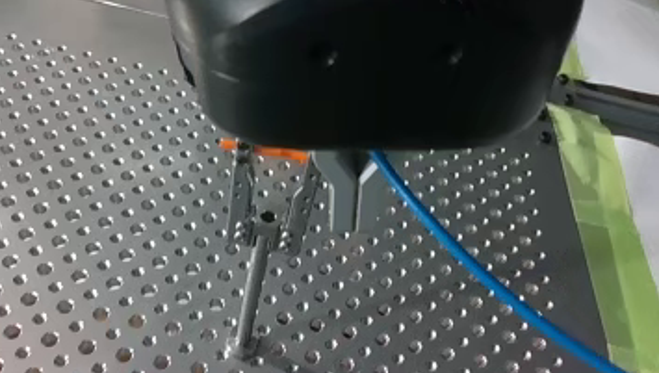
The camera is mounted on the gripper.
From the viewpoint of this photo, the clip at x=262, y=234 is 22.9 centimetres away.
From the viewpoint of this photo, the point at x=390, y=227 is 39.2 centimetres away.
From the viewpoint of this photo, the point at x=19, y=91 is 40.2 centimetres away.
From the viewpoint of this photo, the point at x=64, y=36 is 45.0 centimetres away.
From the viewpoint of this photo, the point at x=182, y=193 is 37.4 centimetres away.
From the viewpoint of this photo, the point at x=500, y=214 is 42.2 centimetres away.
